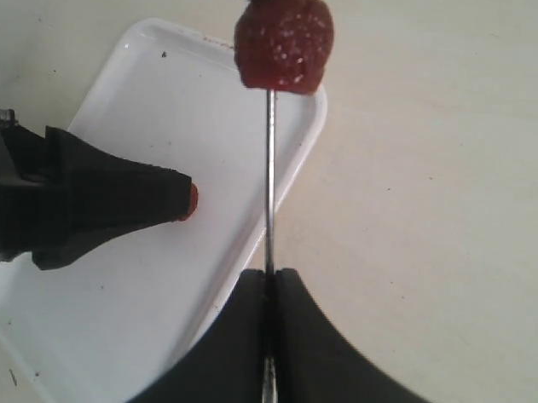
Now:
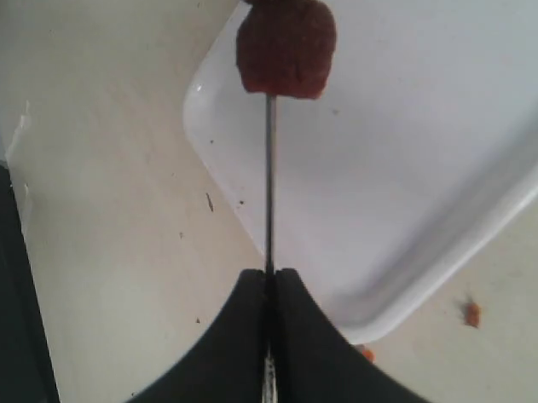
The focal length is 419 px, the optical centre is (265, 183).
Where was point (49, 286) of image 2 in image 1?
out of view
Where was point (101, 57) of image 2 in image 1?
out of view
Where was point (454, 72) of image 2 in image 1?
[166, 255]
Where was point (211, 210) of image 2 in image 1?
[15, 383]
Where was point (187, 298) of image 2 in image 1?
out of view
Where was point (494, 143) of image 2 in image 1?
[191, 301]
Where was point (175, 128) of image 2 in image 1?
out of view
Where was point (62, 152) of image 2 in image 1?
out of view
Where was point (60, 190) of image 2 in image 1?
out of view
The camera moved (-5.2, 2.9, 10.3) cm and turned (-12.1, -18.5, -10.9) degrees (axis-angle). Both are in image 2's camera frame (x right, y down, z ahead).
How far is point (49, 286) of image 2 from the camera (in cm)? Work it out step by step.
In image 1: out of view, so can't triangulate
Depth: about 37.2 cm
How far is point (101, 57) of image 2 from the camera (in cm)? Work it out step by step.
In image 1: out of view, so can't triangulate
Depth: about 39.4 cm
